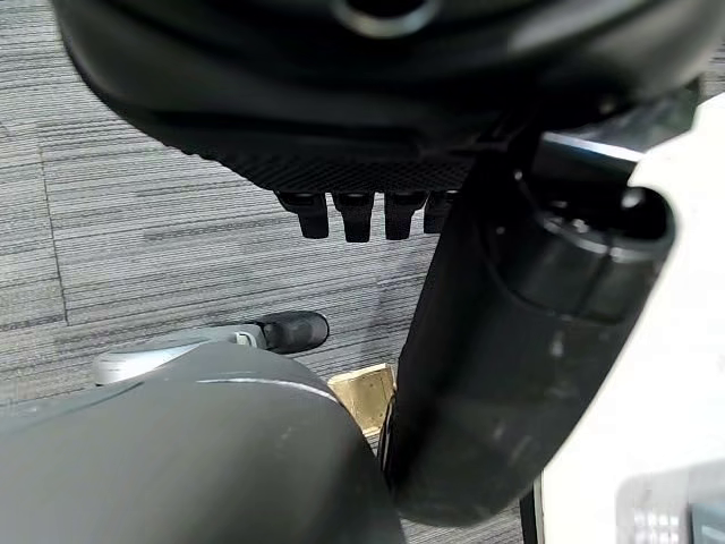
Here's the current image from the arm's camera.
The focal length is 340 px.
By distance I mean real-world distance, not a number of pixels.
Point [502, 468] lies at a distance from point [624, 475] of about 11.5 inches.
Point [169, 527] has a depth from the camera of 2.5 inches.
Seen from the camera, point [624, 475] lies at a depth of 10.8 inches.
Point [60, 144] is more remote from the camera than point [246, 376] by 16.6 inches.
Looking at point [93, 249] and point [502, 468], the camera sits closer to point [502, 468].
